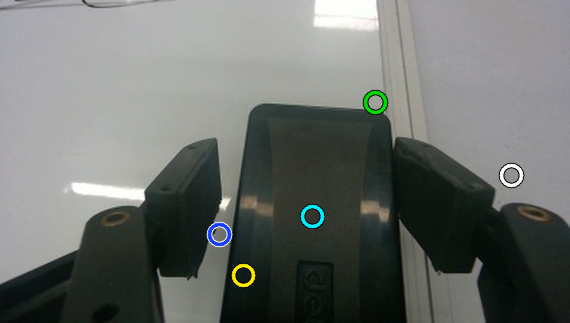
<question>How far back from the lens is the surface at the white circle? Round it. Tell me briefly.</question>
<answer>13 cm or so.</answer>
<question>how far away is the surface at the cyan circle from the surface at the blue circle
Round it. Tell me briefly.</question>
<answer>Best guess: 5 cm.</answer>
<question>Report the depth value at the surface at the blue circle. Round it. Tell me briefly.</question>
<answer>I'd estimate 11 cm.</answer>
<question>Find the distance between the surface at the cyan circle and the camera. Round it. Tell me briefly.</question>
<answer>Its depth is about 8 cm.</answer>
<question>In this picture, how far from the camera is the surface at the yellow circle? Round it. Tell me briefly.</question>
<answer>That's 7 cm.</answer>
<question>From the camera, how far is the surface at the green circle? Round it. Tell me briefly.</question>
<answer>Maybe 14 cm.</answer>
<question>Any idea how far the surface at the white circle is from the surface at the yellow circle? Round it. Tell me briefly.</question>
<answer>Looks like 13 cm.</answer>
